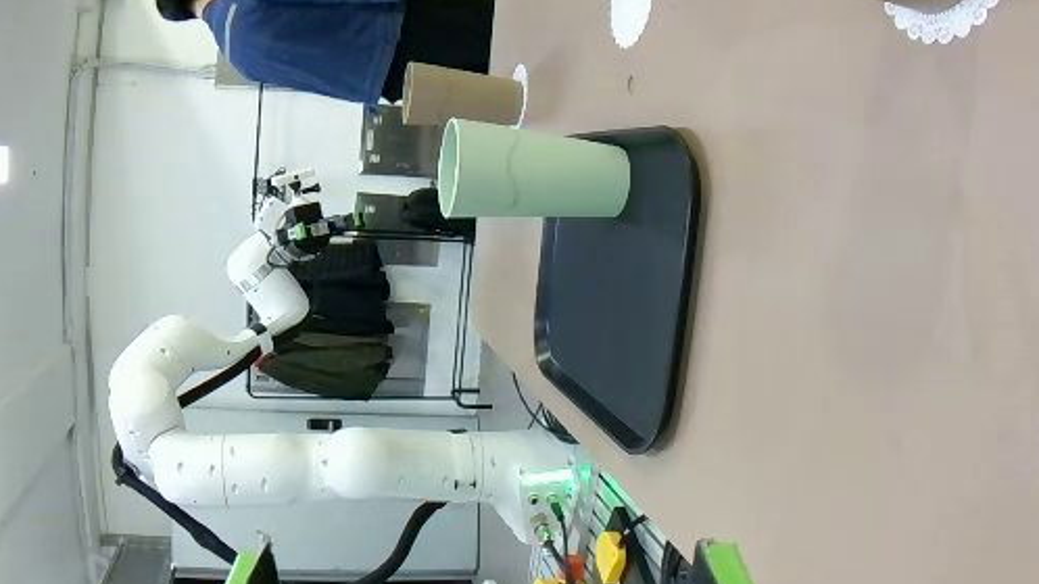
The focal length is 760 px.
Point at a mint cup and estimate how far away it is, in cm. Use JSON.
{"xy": [501, 172], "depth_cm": 60.5}
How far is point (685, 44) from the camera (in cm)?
54.1
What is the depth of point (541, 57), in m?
0.898
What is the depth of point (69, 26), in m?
3.092
